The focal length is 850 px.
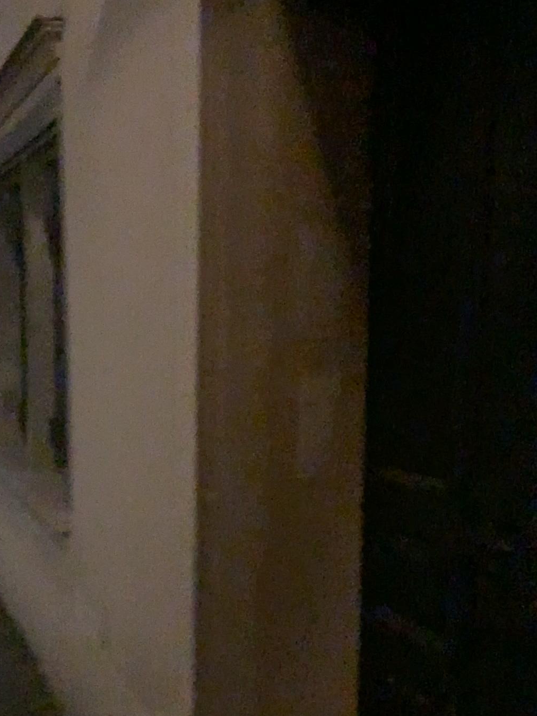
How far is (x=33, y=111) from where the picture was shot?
327cm

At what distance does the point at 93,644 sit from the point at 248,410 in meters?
1.39

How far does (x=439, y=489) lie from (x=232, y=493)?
0.42m

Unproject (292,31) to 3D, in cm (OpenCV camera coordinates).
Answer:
(5, -62, 164)

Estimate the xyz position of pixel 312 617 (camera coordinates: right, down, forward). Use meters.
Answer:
(0.09, 0.52, 1.71)

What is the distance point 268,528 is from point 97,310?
118 centimetres

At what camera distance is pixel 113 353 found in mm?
2384

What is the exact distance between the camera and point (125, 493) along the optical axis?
7.21 ft

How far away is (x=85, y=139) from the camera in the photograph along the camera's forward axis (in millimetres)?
2623

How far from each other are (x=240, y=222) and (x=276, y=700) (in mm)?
936

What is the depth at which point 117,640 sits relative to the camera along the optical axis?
2211mm

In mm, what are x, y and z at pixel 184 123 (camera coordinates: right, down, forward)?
(-185, -518, 1889)

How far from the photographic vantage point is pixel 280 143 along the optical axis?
1592 millimetres

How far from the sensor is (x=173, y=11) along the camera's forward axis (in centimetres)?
195

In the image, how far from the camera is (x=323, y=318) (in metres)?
1.66

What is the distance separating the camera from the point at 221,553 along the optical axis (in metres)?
1.77

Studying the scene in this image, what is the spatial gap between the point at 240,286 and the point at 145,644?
3.32 feet
